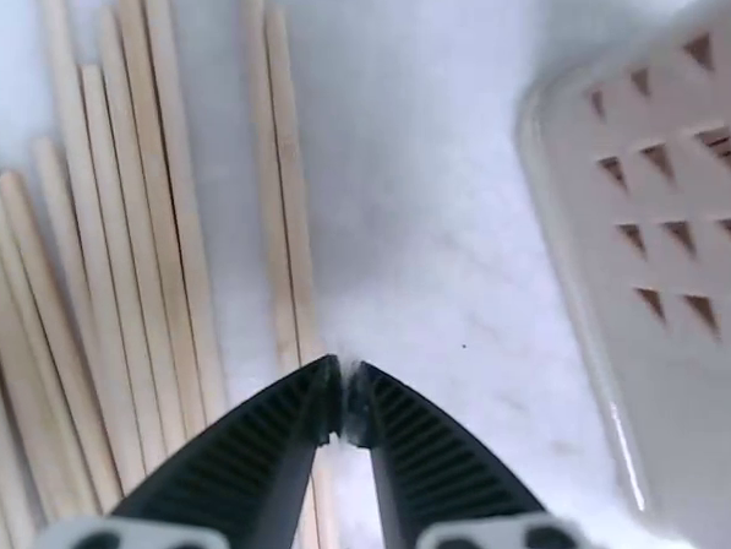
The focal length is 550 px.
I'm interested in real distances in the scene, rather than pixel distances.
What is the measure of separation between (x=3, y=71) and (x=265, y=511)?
0.407ft

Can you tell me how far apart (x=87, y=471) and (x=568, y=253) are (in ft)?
0.48

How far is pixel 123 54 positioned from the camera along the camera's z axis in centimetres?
14.0

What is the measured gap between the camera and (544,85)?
156 mm

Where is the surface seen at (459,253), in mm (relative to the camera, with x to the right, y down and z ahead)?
(27, -6, 157)

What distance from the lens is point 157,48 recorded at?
13.9cm

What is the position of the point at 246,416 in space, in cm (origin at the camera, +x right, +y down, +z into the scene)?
(-2.3, 2.8, 10.9)

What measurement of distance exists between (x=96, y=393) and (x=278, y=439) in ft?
0.24

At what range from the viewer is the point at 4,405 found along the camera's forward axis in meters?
0.14

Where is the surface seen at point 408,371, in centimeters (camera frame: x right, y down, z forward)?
(1.2, 2.8, 15.9)

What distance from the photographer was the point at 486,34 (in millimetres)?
153

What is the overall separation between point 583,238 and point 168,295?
4.51 inches

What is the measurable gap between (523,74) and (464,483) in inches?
4.49

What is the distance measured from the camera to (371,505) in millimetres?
161

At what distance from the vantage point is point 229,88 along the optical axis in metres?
0.14

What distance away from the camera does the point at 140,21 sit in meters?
0.14

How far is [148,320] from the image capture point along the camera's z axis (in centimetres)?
14.7
